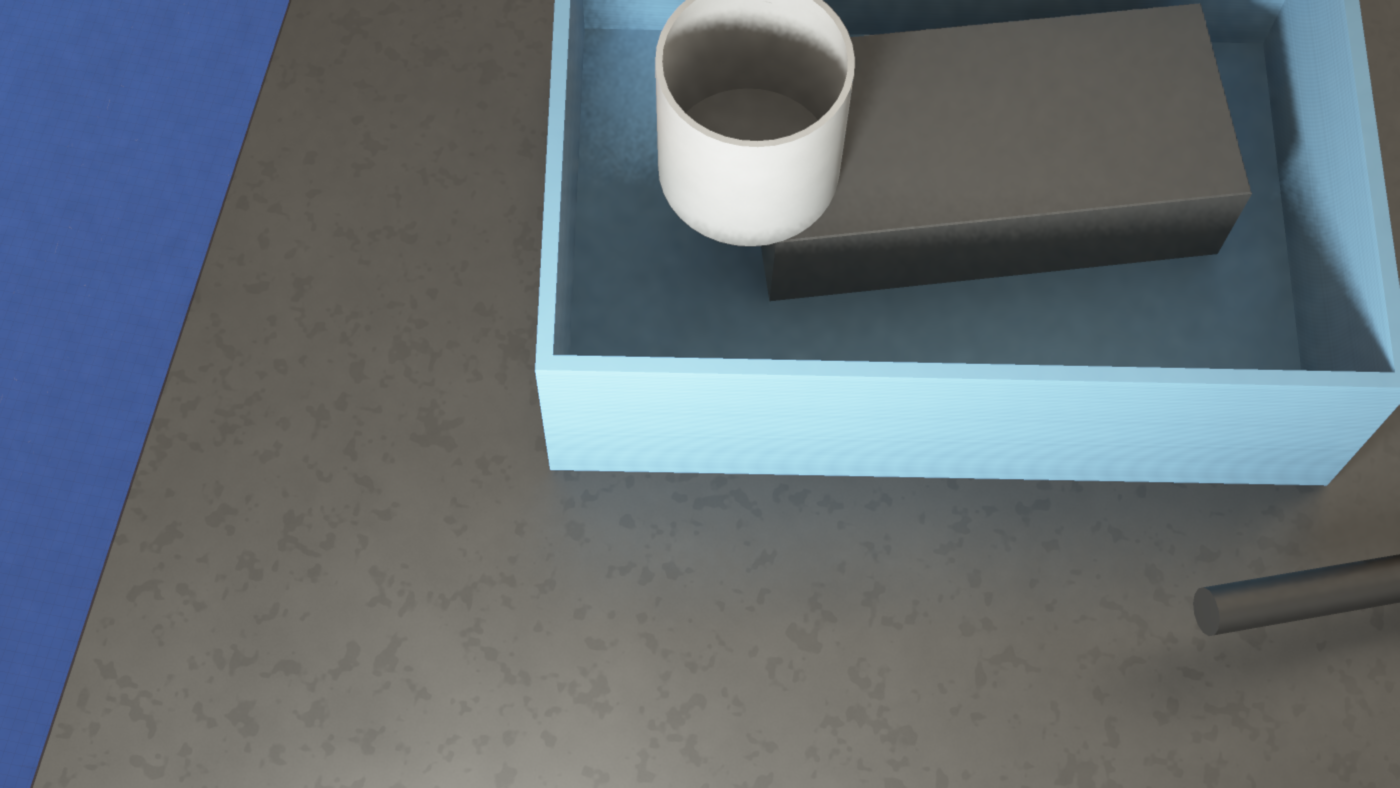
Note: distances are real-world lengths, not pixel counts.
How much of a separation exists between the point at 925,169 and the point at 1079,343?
12.2cm

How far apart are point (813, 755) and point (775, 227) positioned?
0.245m

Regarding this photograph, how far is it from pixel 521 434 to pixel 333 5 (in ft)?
0.895

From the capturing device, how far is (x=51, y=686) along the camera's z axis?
184.7cm

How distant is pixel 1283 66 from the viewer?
3.326ft

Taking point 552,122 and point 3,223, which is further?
point 3,223

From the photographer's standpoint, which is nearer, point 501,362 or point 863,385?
point 863,385

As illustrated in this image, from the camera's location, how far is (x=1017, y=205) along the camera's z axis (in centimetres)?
93.5

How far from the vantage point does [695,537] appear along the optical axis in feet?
3.076

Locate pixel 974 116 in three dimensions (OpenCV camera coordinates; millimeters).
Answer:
(134, -136, 954)

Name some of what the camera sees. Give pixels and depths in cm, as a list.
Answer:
- box (1024, 155): 94.6 cm

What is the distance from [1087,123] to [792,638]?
0.950 ft

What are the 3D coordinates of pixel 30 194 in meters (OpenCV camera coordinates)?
(-0.706, -0.210, 2.055)

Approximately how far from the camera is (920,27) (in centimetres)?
104.1

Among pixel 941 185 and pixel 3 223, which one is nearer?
pixel 941 185

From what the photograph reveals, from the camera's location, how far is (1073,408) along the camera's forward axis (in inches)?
34.25

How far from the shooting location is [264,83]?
40.69 inches

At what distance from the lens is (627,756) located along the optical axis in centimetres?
89.5
